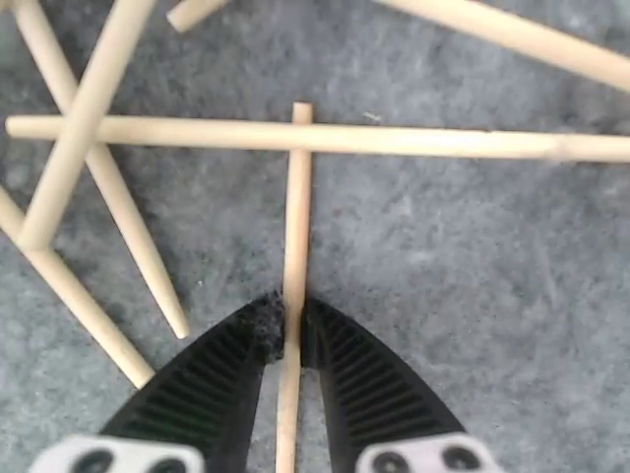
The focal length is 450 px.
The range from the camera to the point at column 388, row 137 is 0.108 meters.
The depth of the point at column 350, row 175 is 0.115 meters.
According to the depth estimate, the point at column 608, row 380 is 0.134 meters from the camera.
